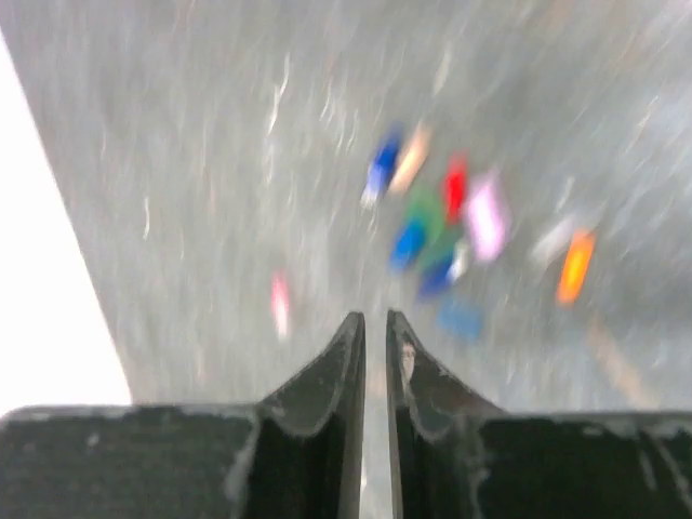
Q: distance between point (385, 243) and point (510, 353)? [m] About 0.115 m
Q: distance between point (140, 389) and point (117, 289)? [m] About 0.120 m
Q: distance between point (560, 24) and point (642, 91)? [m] About 0.058 m
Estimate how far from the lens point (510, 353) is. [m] About 0.303 m
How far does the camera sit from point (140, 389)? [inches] About 21.9 in
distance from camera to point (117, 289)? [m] About 0.539 m
